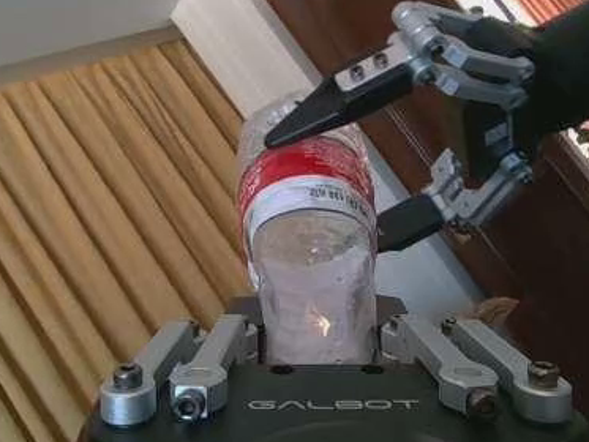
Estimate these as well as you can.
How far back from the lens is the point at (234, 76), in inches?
Around 101.5 in.
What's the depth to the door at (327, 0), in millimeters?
Roughly 2333 mm.
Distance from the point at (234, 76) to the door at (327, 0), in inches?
That's roughly 20.1 in.
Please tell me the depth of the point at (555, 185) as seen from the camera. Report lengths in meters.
Close to 2.427 m.
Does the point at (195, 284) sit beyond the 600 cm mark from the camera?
No
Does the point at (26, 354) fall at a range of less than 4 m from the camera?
Yes
